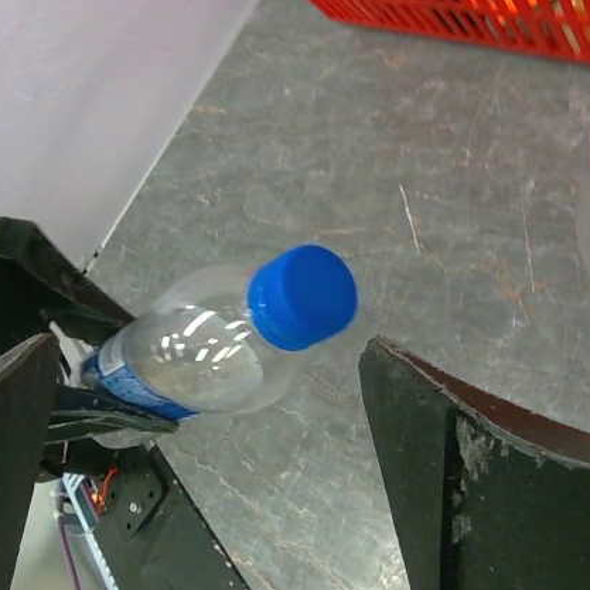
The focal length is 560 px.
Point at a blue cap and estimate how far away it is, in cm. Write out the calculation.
Location: (302, 297)
Edges: (252, 321), (349, 273)
Size in pixels = sqrt((349 - 252)**2 + (321 - 273)**2) = 108 px
True size ~ 3.4 cm
Distance = focal length * true size / size in pixels = 560 * 3.4 / 108 = 17.6 cm
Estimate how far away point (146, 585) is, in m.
0.498
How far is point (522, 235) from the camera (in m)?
0.384
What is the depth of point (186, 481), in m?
0.512
